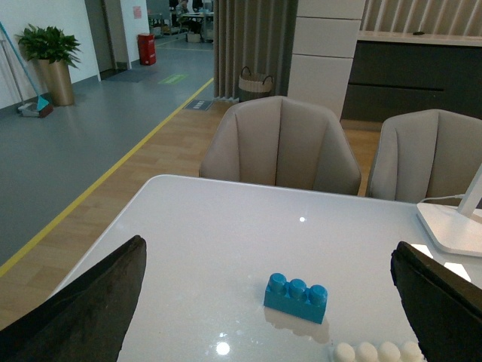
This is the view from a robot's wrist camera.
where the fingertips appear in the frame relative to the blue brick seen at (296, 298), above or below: above
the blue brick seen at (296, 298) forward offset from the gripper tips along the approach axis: 22.7 cm
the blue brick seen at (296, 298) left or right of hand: right
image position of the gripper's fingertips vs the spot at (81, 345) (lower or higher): higher
